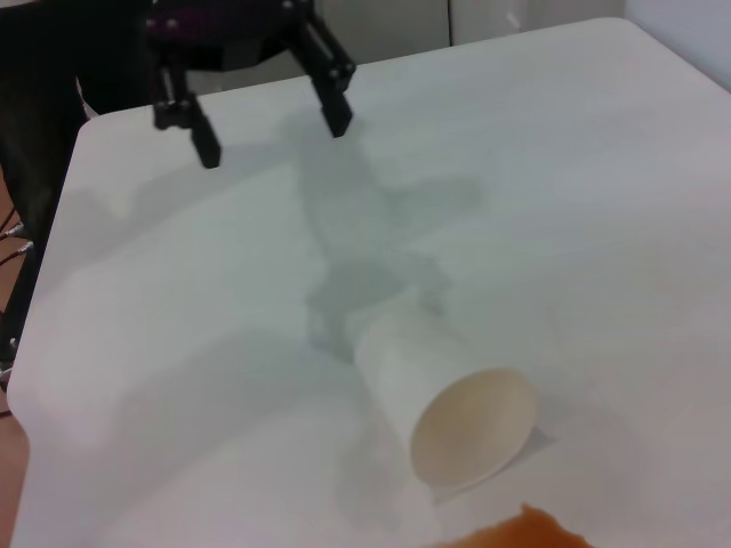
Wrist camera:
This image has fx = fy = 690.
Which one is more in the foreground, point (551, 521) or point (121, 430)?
Point (551, 521) is nearer the lens.
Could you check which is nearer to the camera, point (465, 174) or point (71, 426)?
The closer one is point (71, 426).
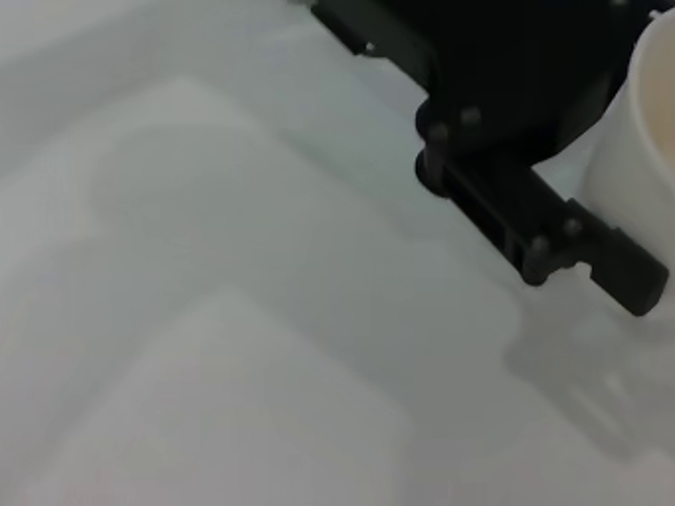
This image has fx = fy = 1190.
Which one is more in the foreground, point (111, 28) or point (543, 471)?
Point (543, 471) is nearer the lens.
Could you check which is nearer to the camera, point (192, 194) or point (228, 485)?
The closer one is point (228, 485).
